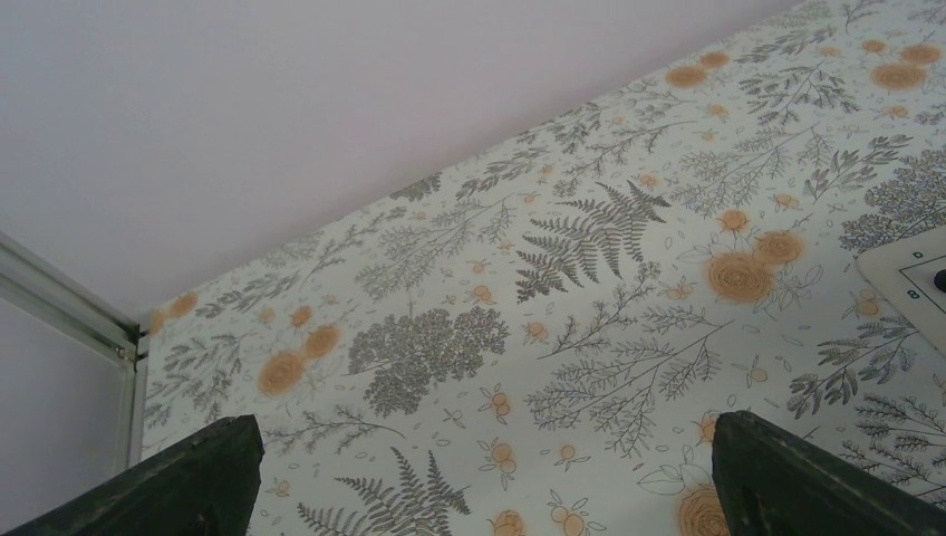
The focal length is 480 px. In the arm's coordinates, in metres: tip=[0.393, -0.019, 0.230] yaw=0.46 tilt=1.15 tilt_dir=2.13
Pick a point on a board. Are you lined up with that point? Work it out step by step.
Board: at (901, 265)
Spot straight below the gripper: below the image
Gap right in the image: about 0.244 m
Gap up in the image: about 0.177 m
Image right, in the arm's axes = (cos(yaw), sin(yaw)) = (cos(0.46), sin(0.46)) = (0.896, 0.444)
Image up, in the arm's axes = (-sin(yaw), cos(yaw)) = (-0.444, 0.896)
Move = gap right * image right + gap up * image up = 0.244 * (0.896, 0.444) + 0.177 * (-0.444, 0.896) = (0.140, 0.267) m
New position = tip + move = (0.393, -0.019) + (0.140, 0.267) = (0.533, 0.248) m
Distance to move = sqrt(0.140^2 + 0.267^2) = 0.301 m
Lined up (within 0.02 m)? 0.301 >= 0.02, so no
